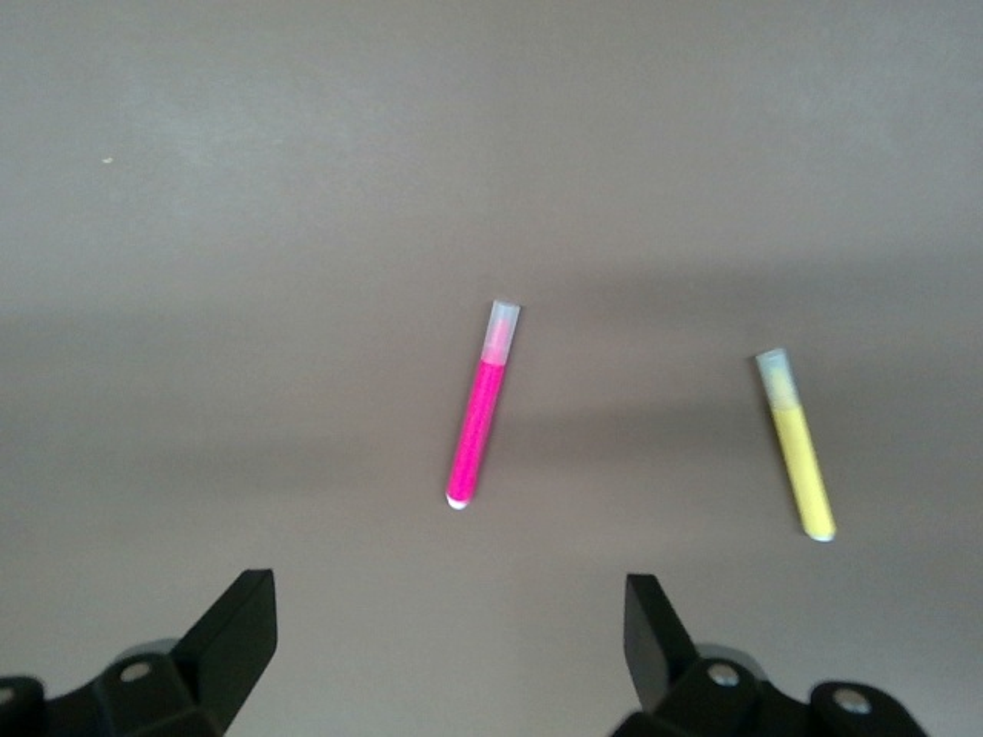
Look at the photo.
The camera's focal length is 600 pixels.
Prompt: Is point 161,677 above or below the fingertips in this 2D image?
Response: below

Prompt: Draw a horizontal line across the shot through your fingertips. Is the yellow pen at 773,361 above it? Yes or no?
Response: yes

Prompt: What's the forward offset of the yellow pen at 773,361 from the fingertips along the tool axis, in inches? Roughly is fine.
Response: 7 inches

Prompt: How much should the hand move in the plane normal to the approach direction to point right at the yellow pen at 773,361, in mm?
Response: 176 millimetres right, 43 millimetres up

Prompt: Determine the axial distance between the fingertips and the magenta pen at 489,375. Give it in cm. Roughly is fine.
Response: 19 centimetres

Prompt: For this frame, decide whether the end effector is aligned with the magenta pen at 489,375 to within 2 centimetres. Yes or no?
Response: no

